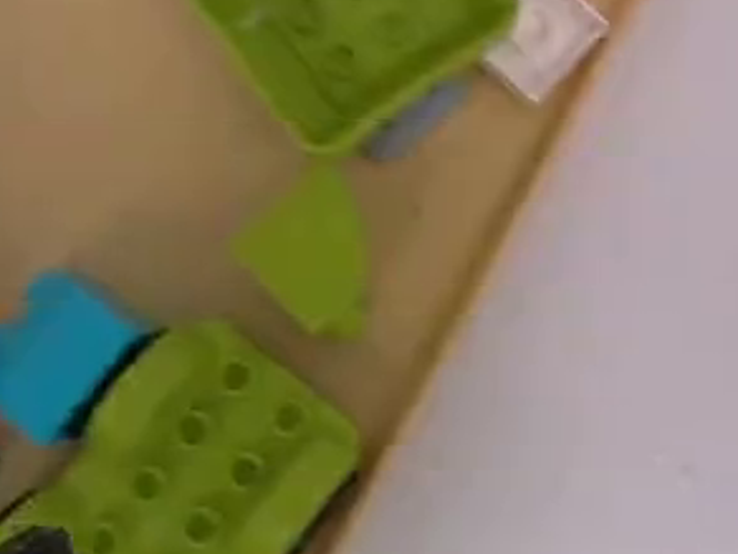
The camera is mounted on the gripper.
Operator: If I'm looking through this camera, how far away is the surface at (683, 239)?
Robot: 273mm.
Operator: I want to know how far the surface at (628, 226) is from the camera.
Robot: 274mm.
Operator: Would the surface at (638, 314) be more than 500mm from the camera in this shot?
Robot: No.
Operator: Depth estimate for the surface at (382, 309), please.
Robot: 273mm.
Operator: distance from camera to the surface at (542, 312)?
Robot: 274mm.
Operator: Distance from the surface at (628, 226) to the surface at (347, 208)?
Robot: 83mm.
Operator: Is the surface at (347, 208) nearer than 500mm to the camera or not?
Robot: Yes.
